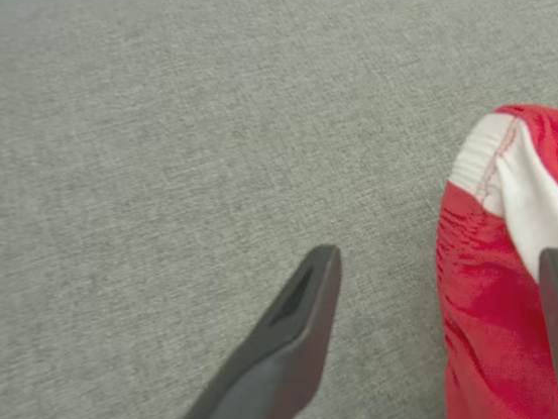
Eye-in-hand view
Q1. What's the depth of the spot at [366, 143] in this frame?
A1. 7.4 in

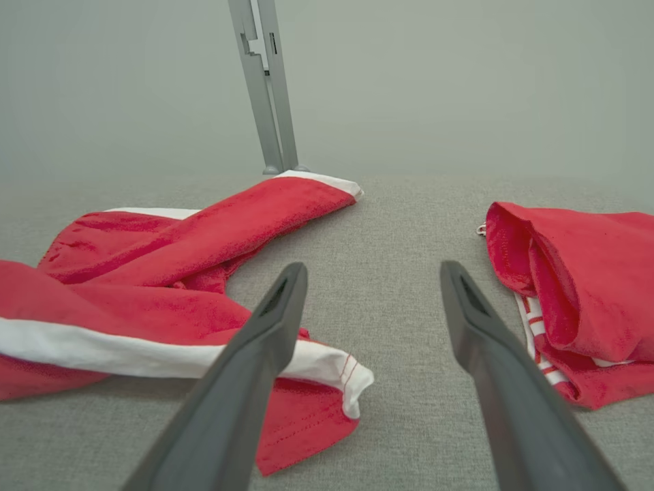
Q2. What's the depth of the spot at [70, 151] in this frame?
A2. 33.2 in

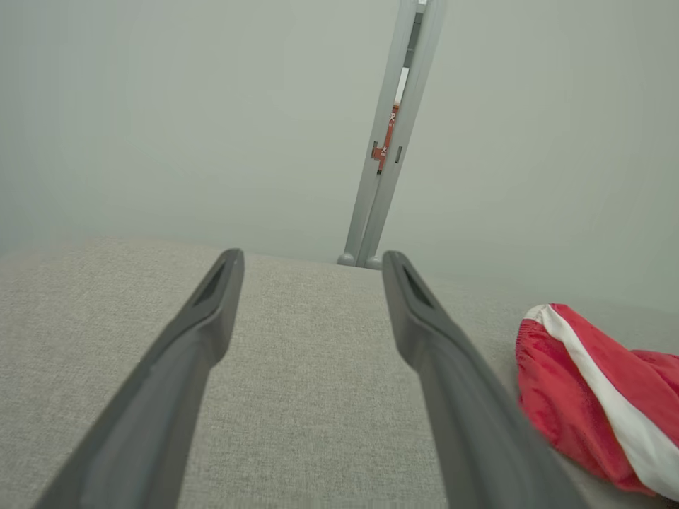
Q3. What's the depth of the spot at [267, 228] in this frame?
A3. 30.4 in

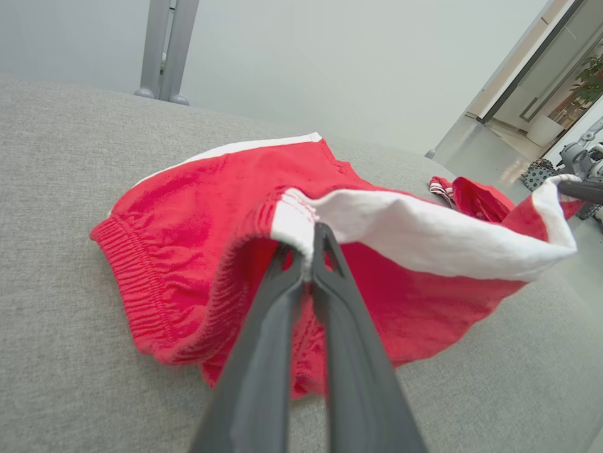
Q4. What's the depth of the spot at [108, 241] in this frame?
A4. 6.6 in

